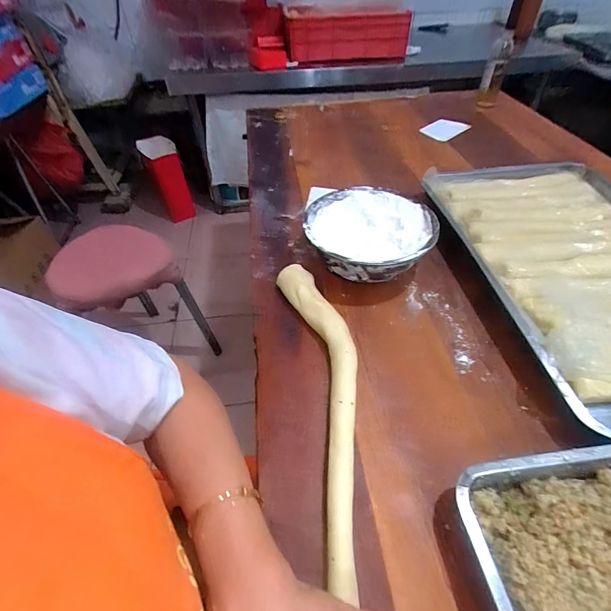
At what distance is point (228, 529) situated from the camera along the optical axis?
0.276 m

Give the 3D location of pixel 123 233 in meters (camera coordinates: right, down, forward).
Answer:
(-0.541, -0.214, 1.007)

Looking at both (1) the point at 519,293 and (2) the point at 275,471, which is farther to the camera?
(1) the point at 519,293

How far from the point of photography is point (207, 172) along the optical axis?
1969 millimetres

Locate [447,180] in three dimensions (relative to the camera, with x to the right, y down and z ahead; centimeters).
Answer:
(30.7, -27.1, 73.3)

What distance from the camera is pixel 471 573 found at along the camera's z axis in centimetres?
32.2

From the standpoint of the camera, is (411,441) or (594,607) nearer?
(594,607)

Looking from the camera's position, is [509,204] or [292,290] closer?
[292,290]

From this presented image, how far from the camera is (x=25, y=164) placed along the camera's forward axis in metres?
1.551

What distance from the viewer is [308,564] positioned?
33.4cm

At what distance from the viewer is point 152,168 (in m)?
1.924

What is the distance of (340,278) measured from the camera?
60.2cm

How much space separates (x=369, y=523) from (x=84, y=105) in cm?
217.2

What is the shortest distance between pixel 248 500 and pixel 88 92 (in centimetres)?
213.0

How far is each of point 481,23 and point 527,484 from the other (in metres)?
1.711

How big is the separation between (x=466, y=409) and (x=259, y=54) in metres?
1.632

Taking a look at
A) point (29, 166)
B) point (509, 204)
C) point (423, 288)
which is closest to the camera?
point (423, 288)

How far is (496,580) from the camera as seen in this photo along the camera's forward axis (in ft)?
0.941

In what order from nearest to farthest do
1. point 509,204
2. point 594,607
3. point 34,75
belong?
1. point 594,607
2. point 509,204
3. point 34,75

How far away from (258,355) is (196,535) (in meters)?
0.258

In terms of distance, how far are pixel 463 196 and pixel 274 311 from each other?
18.35 inches

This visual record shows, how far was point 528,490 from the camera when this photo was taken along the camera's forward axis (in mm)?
347

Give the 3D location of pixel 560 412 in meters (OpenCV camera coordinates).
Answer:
(0.311, 0.131, 0.412)
